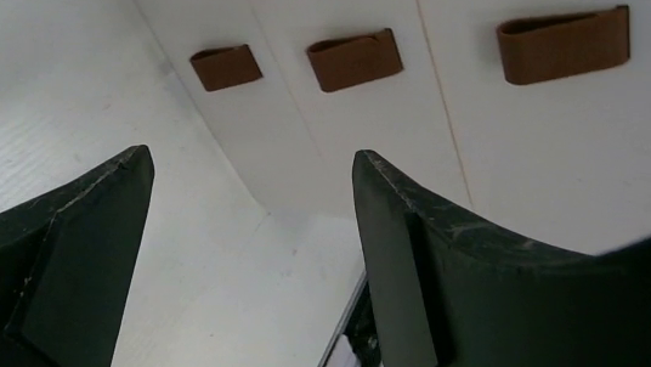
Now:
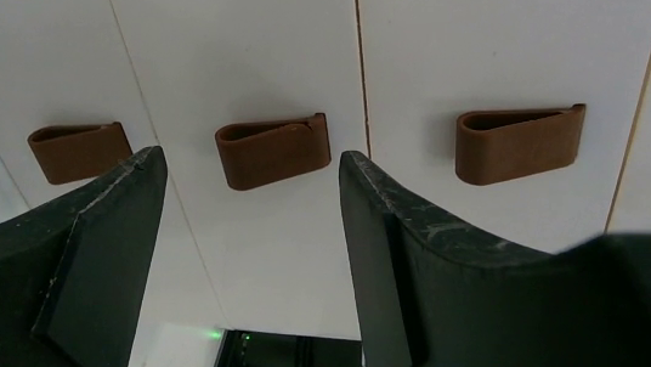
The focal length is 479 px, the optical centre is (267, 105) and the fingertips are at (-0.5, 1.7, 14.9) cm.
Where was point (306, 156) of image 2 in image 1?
[379, 64]
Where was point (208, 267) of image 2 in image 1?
[324, 160]
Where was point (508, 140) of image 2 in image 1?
[543, 42]
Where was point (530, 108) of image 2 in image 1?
[569, 13]
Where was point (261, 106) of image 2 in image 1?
[341, 25]
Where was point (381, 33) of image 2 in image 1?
out of view
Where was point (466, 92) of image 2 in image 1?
[505, 2]
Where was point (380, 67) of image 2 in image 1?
out of view
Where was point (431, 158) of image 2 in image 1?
[483, 64]
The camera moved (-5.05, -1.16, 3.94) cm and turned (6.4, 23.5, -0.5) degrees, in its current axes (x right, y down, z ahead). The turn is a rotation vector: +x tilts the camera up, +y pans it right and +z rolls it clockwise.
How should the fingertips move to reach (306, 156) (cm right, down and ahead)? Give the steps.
Match in image 1: (379, 64)
Lens distortion: small
Without the rotation = (379, 64) rotated by (-6.4, -23.5, 0.5) degrees = (179, 119)
Disparity in x = 179 - 306 = -127 px
Pixels from centre = 179 - 267 = -88 px
Depth = (focal length · move right - pixels from centre · move ahead) / disparity = (479 · (-5.05) - (-88) · 3.94) / (-127) = (-2418.95 - (-346.72)) / (-127) = -2072.23 / (-127) = 16.3 cm
Right of the camera = (x - centre x) · depth / focal length = (306 - 267) · 16.3 / 479 = 1.3 cm
Down from the camera = (y - centre y) · depth / focal length = (156 - 105) · 16.3 / 479 = 1.7 cm
From the fingertips = (right, down, depth) - fingertips = (1.3, 1.7, 16.3) - (-0.5, 1.7, 14.9) = (1.8, 0.0, 1.4) cm
Is that point where the fingertips would close? maybe
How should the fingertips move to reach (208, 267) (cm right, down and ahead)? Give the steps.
Match in image 1: (324, 160)
Lens distortion: small
Without the rotation = (324, 160) rotated by (-6.4, -23.5, 0.5) degrees = (121, 219)
Disparity in x = 121 - 208 = -87 px
Pixels from centre = 121 - 267 = -146 px
Depth = (focal length · move right - pixels from centre · move ahead) / disparity = (479 · (-5.05) - (-146) · 3.94) / (-87) = (-2418.95 - (-575.24)) / (-87) = -1843.71 / (-87) = 21.2 cm
Right of the camera = (x - centre x) · depth / focal length = (208 - 267) · 21.2 / 479 = -2.6 cm
Down from the camera = (y - centre y) · depth / focal length = (267 - 105) · 21.2 / 479 = 7.2 cm
From the fingertips = (right, down, depth) - fingertips = (-2.6, 7.2, 21.2) - (-0.5, 1.7, 14.9) = (-2.1, 5.5, 6.3) cm
Is that point where the fingertips would close? no
